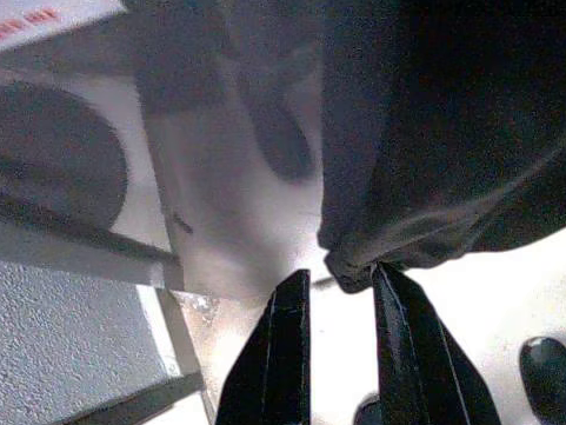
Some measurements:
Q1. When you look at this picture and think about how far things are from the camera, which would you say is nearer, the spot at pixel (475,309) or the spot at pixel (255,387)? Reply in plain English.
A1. Pretty sure it's the spot at pixel (255,387).

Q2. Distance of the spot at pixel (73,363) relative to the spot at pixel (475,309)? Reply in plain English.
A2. roughly 470 millimeters

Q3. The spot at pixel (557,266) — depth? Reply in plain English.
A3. Depth: 625 millimeters.

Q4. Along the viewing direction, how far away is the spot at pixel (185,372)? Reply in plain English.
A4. Estimated at 576 millimeters.

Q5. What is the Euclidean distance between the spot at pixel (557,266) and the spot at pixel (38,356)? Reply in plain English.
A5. approx 616 millimeters

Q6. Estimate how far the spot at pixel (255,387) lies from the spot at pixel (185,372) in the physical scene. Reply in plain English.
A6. I get 542 millimeters.

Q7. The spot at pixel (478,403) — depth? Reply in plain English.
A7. Around 71 millimeters.

